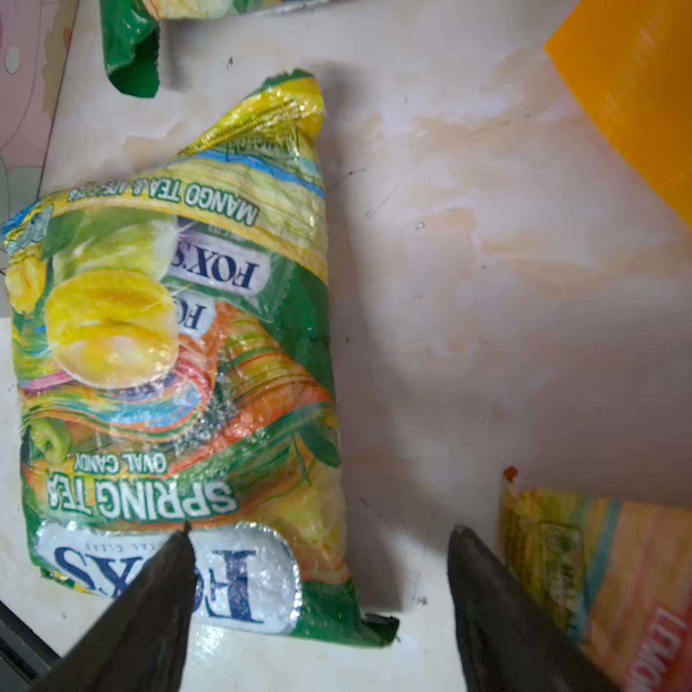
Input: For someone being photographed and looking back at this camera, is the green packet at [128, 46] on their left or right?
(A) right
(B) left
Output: A
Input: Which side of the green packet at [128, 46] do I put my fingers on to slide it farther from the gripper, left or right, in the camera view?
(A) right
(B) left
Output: A
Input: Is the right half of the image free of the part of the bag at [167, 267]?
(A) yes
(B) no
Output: A
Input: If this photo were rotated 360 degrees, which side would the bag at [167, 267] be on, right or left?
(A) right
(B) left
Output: B
